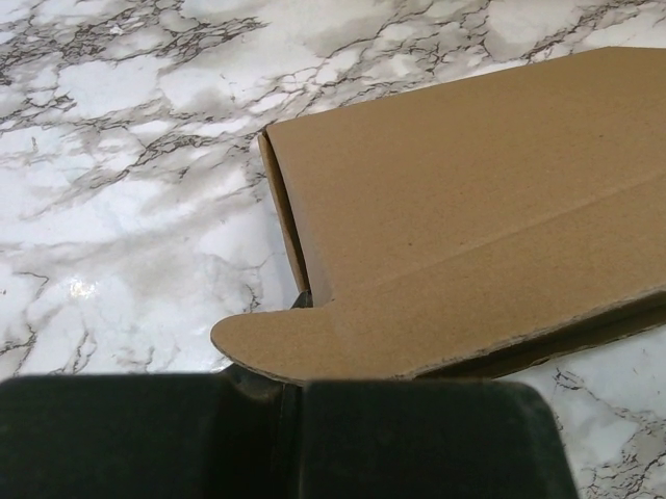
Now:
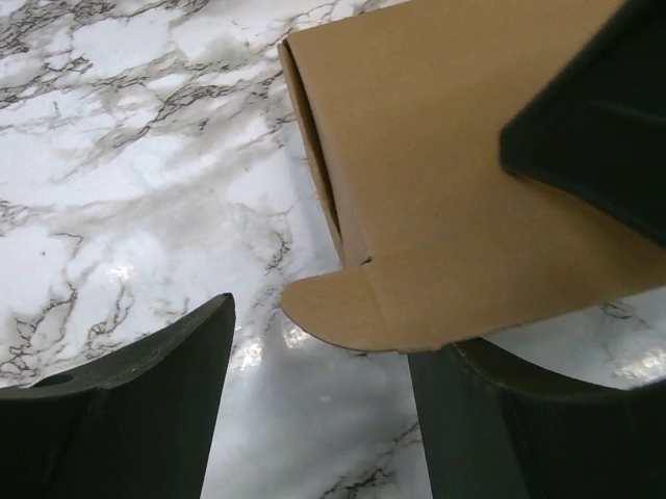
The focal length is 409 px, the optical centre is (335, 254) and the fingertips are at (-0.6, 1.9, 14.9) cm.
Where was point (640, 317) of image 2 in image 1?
[589, 389]
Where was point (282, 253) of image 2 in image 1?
[252, 307]
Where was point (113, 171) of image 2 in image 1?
[88, 212]
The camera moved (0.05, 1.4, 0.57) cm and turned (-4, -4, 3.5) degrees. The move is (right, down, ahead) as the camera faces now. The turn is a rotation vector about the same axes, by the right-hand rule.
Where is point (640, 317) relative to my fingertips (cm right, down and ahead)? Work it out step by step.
Same point in image 1: (589, 389)
Lens distortion: small
Without the rotation = (589, 389) rotated by (4, 4, -3.5) degrees = (632, 347)
Shift in y = 347 - 317 = 30 px
Pixels from centre = 347 - 254 = 93 px
Depth = (focal length * move down - pixels from centre * move ahead) / shift = (409 * 1.4 - 93 * 0.57) / 30 = (572.6 - 53.01) / 30 = 519.59 / 30 = 17.3 cm
Right of the camera ≈ 13.1 cm
Down from the camera ≈ 2.7 cm
Offset = (right, down, depth) - fingertips = (13.1, 2.7, 17.3) - (-0.6, 1.9, 14.9) = (13.7, 0.8, 2.4) cm
Between the fingers? no
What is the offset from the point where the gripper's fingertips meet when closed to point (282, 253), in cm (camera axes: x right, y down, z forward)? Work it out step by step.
Same point in image 1: (252, 307)
Lens distortion: small
Without the rotation = (252, 307) rotated by (4, 4, -3.5) degrees = (284, 282)
Shift in y = 282 - 253 = 29 px
Pixels from centre = 282 - 254 = 28 px
Depth = (focal length * move down - pixels from centre * move ahead) / shift = (409 * 1.4 - 28 * 0.57) / 29 = (572.6 - 15.96) / 29 = 556.64 / 29 = 19.2 cm
Right of the camera = (x - centre x) * depth / focal length = (282 - 335) * 19.2 / 409 = -2.5 cm
Down from the camera = (y - centre y) * depth / focal length = (253 - 254) * 19.2 / 409 = 0.0 cm
Offset = (right, down, depth) - fingertips = (-2.5, 0.0, 19.2) - (-0.6, 1.9, 14.9) = (-1.9, -1.9, 4.3) cm
Between the fingers? no
